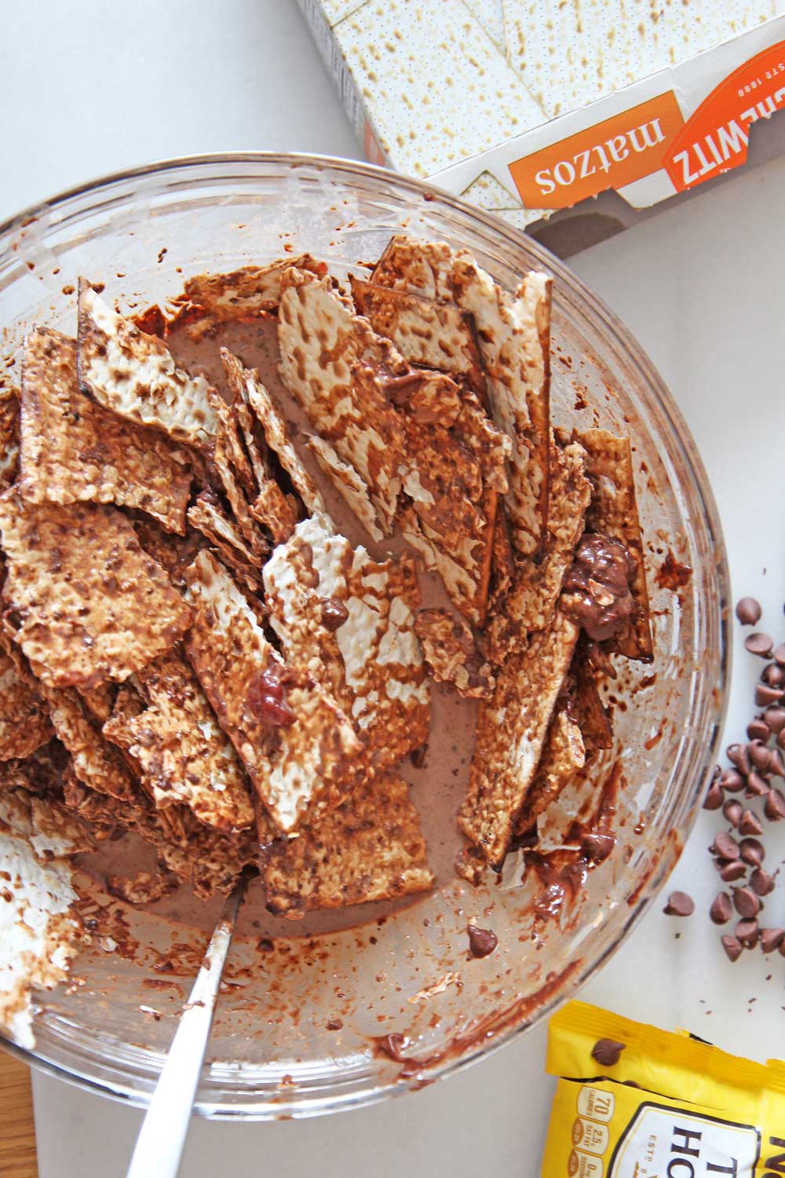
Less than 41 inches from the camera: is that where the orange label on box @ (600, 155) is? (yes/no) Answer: yes
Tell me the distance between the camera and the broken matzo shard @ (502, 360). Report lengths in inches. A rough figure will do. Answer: 18 inches
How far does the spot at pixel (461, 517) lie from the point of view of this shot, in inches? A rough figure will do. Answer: 19 inches
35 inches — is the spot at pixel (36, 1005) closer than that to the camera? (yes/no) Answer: yes
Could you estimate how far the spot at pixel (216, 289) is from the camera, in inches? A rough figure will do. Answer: 19 inches
